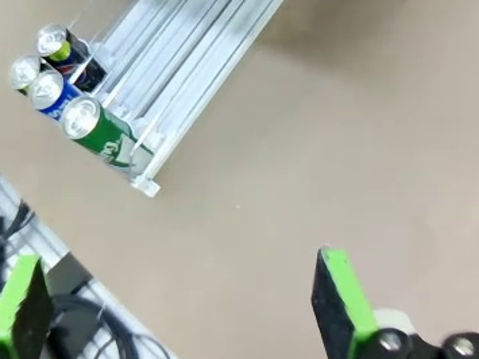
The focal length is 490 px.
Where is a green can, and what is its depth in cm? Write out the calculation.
Location: (105, 135)
Opposite edges: (94, 153), (118, 117)
Span in pixels = √((118 - 94)² + (153 - 117)²) = 43 px
True span ≈ 4.8 cm
Depth = focal length × true span / span in pixels = 490 × 4.8 / 43 = 54.7 cm
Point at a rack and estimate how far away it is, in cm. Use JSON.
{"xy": [169, 51], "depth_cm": 68.7}
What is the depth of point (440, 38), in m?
0.545
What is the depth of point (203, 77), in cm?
64.7
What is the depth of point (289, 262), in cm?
51.1
